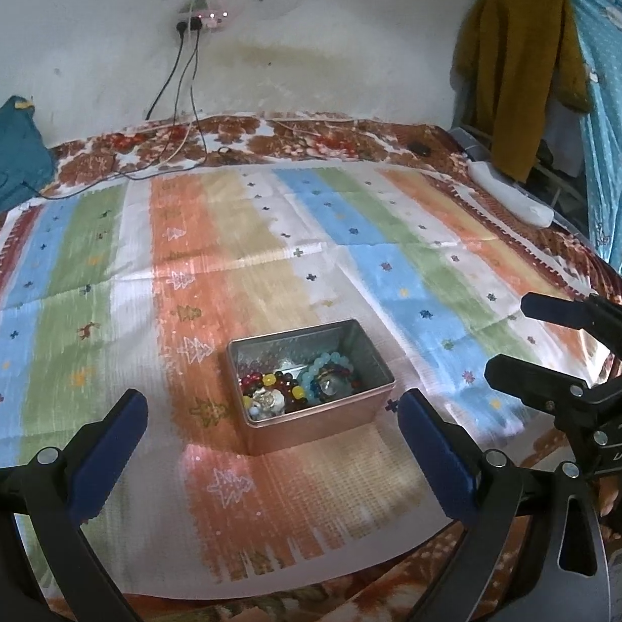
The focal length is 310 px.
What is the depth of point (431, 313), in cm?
42.9
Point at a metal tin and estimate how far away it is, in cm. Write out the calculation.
Pixel: (284, 351)
Opposite edges: (302, 328), (322, 437)
Size in pixels = √((322 − 302)² + (437 − 328)²) = 111 px
Physical size ≈ 11.1 cm
Depth = focal length × physical size ÷ size in pixels = 310 × 11.1 ÷ 111 = 31.0 cm
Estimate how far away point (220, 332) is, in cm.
38.0
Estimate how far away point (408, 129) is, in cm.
105.3
